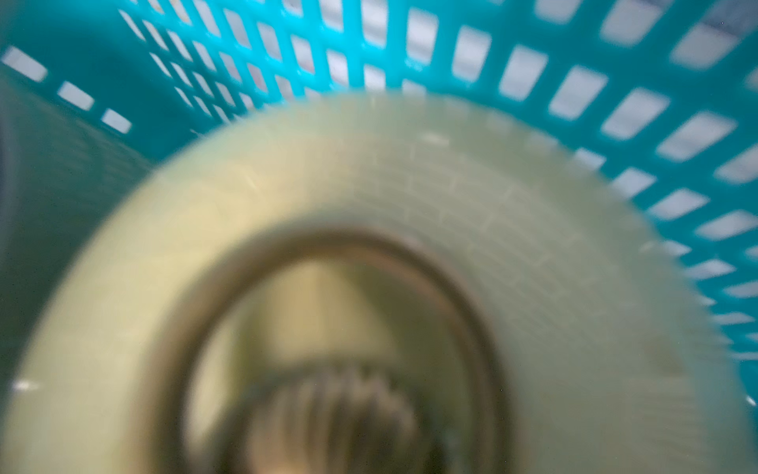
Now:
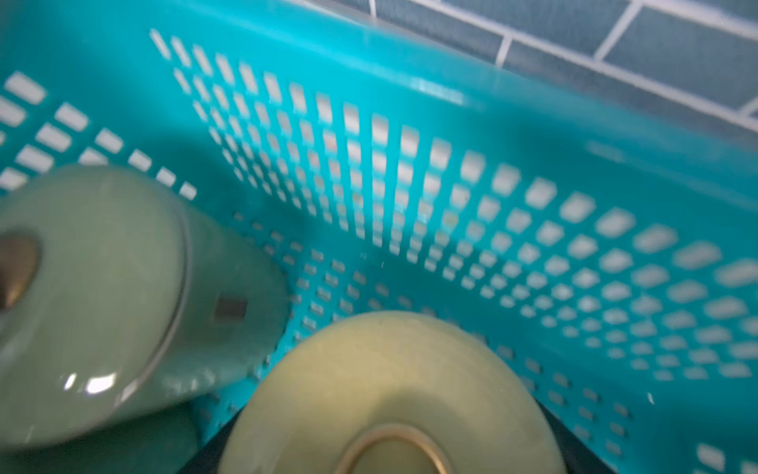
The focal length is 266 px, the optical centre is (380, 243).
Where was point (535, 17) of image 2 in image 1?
out of view
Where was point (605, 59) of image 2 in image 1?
out of view
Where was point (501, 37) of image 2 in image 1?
out of view
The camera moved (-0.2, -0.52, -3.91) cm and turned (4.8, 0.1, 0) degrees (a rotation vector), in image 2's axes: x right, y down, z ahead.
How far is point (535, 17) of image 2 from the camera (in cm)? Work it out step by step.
Match in image 1: out of view, so can't triangulate
Depth by eye ≈ 20.1 cm
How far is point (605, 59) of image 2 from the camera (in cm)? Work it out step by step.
Match in image 1: out of view, so can't triangulate
Depth by eye ≈ 19.5 cm
